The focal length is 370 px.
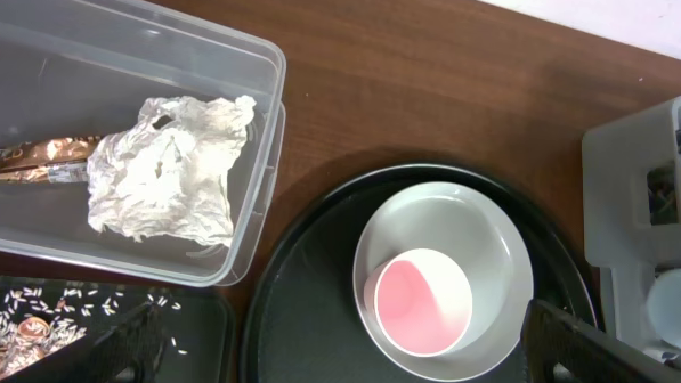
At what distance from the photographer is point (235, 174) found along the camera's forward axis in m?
0.352

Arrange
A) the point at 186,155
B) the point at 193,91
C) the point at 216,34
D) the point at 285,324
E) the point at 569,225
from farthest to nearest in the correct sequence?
the point at 569,225, the point at 193,91, the point at 285,324, the point at 186,155, the point at 216,34

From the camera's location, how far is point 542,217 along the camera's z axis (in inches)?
15.42

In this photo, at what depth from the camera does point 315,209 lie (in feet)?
1.154

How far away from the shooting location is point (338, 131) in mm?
391

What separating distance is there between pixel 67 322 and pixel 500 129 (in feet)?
1.528

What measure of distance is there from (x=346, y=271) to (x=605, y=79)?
43.8 centimetres

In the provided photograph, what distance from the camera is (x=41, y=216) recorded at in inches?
12.28

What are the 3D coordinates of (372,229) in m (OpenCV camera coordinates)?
(0.032, 0.038, 0.365)

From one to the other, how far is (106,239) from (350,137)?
24.4cm

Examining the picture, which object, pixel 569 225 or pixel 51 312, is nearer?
pixel 51 312

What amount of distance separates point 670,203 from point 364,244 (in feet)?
0.973

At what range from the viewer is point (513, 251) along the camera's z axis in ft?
1.239

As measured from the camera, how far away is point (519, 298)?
0.369 meters

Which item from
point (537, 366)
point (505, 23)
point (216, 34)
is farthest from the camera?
point (505, 23)

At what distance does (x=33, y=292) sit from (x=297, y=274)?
0.212m

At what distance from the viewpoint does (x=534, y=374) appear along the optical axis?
0.292ft

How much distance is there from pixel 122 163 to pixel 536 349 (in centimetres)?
30.1

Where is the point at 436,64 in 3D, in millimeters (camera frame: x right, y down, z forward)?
(114, -151, 436)

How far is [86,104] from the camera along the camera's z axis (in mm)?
341

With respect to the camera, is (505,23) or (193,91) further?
(505,23)

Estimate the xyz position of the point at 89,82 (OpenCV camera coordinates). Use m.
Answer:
(-0.233, -0.101, 0.346)
